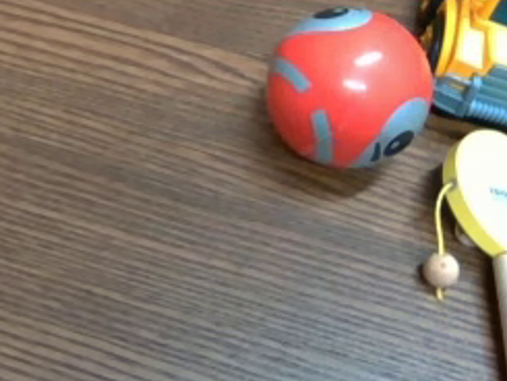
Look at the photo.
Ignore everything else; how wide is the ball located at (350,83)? Approx. 0.056 m.
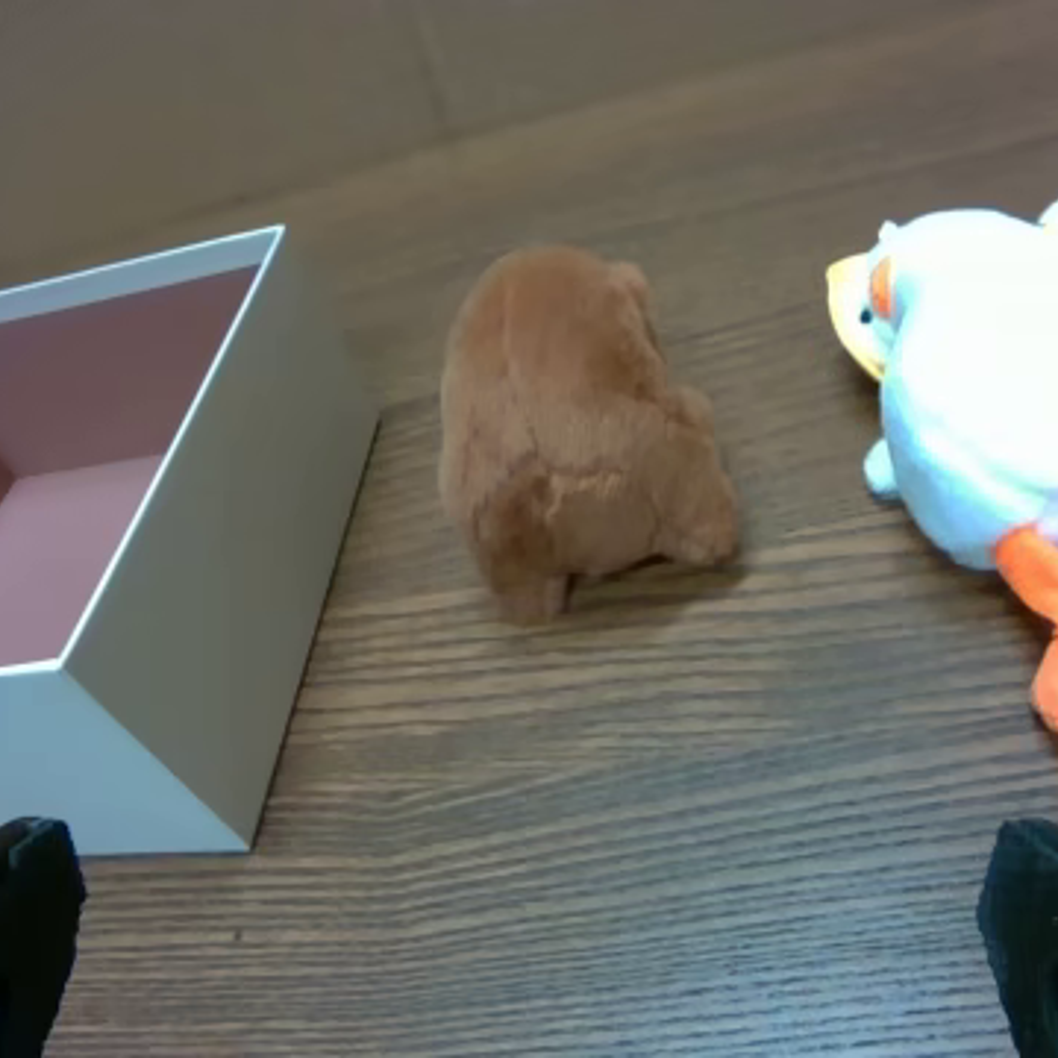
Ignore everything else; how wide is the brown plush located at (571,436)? Approx. 0.074 m.
